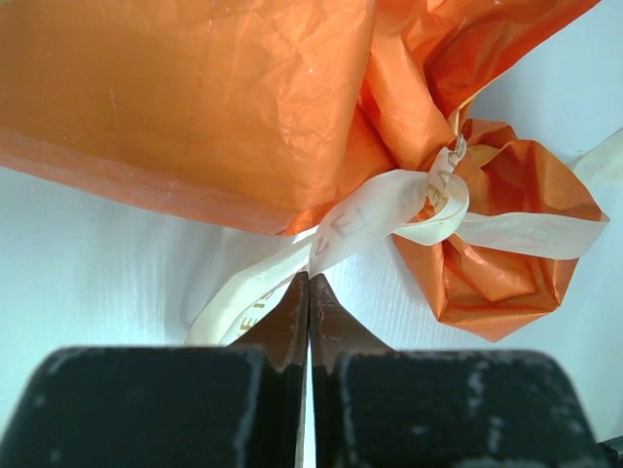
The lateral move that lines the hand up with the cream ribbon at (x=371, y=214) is 25 mm to the right.
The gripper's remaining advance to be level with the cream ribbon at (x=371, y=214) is 16 mm.
